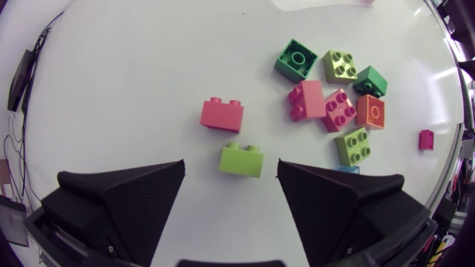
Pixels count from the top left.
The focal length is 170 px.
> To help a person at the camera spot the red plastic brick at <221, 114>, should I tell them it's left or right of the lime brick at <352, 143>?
left
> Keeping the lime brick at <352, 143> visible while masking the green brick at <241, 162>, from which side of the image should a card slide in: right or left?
left
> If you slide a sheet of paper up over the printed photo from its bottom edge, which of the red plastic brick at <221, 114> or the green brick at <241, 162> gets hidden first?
the green brick
